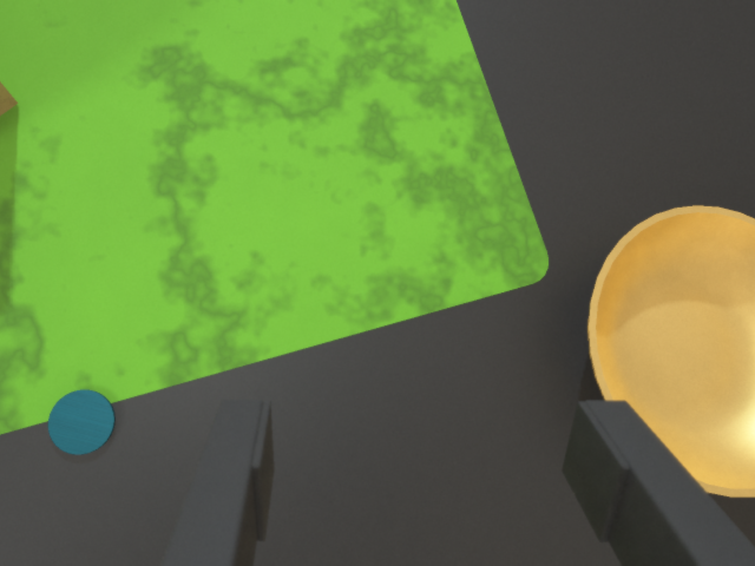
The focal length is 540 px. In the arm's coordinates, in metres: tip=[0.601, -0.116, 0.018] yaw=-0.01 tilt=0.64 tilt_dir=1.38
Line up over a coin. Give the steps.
Coin: at (81, 422)
Going straight down, the gripper lands at: (343, 414)
Gap right in the image ≈ -0.100 m
Gap up in the image ≈ -0.003 m
Image right, in the arm's axes = (cos(yaw), sin(yaw)) = (cos(-0.01), sin(-0.01)) = (1.000, -0.010)
Image up, in the arm's axes = (-sin(yaw), cos(yaw)) = (0.010, 1.000)
Move = gap right · image right + gap up · image up = -0.100 · (1.000, -0.010) + (-0.003) · (0.010, 1.000) = (-0.100, -0.002) m
Target = tip + move = (0.601, -0.116) + (-0.100, -0.002) = (0.501, -0.118) m
Length of the move = √((-0.100)² + (-0.002)²) = 0.100 m
Lined up to begin with (within 0.02 m)? 0.100 ≥ 0.02, so no
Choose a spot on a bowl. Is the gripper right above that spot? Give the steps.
Bowl: at (716, 347)
Going straight down, the gripper lands at: (343, 414)
Gap right in the image ≈ 0.167 m
Gap up in the image ≈ 0.028 m
Image right, in the arm's axes = (cos(yaw), sin(yaw)) = (cos(-0.01), sin(-0.01)) = (1.000, -0.010)
Image up, in the arm's axes = (-sin(yaw), cos(yaw)) = (0.010, 1.000)
Move = gap right · image right + gap up · image up = 0.167 · (1.000, -0.010) + 0.028 · (0.010, 1.000) = (0.167, 0.026) m
Target = tip + move = (0.601, -0.116) + (0.167, 0.026) = (0.768, -0.090) m
Length of the move = √(0.167² + 0.026²) = 0.169 m
Lined up (within 0.02 m)? 0.169 ≥ 0.02, so no
